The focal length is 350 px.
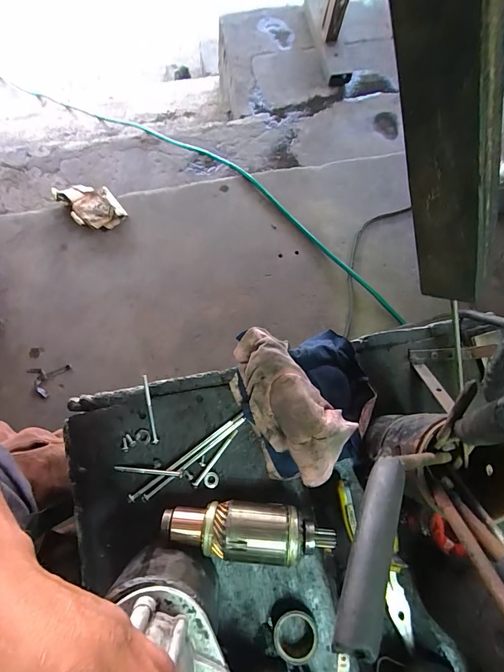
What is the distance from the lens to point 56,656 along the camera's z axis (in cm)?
15.0

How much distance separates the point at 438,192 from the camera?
140 millimetres

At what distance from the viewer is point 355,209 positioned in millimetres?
1479

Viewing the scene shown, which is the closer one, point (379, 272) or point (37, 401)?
point (37, 401)

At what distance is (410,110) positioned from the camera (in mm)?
136

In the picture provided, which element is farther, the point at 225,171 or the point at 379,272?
the point at 225,171

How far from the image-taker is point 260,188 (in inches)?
57.09

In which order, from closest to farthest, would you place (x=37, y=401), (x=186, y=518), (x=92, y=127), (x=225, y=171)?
(x=186, y=518) → (x=37, y=401) → (x=225, y=171) → (x=92, y=127)

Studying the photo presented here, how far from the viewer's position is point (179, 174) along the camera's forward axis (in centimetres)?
173.3

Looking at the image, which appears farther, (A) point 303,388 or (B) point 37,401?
(B) point 37,401

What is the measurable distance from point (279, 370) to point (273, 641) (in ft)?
0.960

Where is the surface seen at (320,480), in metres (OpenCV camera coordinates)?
(0.072, 0.153, 0.375)

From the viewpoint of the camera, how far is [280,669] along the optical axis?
1.238 ft

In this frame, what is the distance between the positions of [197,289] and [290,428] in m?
1.076

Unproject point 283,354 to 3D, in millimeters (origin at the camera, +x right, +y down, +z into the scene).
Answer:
(36, 21, 407)

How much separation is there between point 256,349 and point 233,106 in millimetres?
1924

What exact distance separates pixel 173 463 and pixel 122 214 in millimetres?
1227

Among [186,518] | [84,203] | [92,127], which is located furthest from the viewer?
[92,127]

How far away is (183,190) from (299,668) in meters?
1.432

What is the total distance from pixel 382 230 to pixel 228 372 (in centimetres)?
125.2

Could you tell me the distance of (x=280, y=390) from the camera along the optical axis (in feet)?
1.305

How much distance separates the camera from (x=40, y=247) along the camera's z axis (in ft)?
4.488

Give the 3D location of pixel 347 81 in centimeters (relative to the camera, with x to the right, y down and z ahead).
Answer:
(49.8, -132.1, 184.4)
